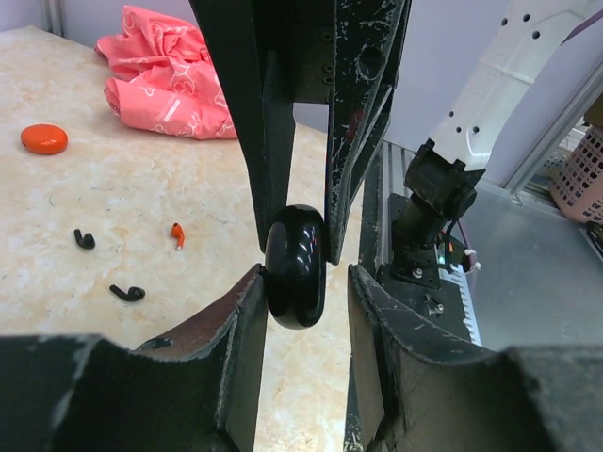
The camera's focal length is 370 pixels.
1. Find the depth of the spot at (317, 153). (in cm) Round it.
It's 67 centimetres away.
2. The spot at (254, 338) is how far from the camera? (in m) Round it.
Depth: 0.11 metres.
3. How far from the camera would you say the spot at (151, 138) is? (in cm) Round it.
Looks like 55 centimetres.
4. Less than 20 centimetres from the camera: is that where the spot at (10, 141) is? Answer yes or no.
no
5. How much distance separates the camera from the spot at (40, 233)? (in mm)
I'd estimate 371 millimetres.
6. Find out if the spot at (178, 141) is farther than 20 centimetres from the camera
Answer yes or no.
yes
